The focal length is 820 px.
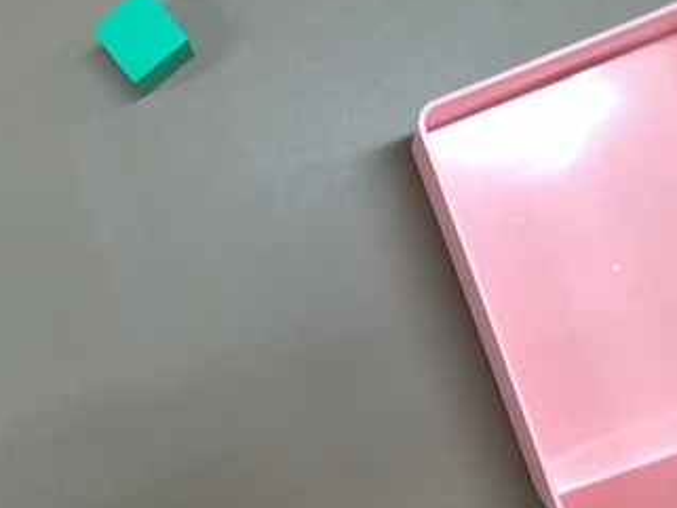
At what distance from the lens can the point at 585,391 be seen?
647 millimetres

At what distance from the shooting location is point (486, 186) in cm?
63.9

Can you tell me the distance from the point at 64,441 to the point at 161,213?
198 mm

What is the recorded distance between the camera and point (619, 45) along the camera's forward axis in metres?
0.597

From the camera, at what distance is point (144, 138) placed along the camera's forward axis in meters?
0.621

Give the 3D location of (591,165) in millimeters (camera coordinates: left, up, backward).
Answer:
(-184, 63, -644)

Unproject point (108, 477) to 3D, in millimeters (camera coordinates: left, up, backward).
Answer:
(183, -179, -623)

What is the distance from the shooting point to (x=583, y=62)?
0.609 m

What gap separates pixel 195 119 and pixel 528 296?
0.285 meters

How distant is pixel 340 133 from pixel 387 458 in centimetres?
25.2

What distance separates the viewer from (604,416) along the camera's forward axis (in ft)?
2.126

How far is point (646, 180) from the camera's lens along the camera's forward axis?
0.647 meters

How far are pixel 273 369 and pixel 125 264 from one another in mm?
141

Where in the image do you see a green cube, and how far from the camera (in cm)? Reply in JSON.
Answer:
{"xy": [144, 36], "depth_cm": 57.2}

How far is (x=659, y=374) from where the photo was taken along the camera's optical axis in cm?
65.0
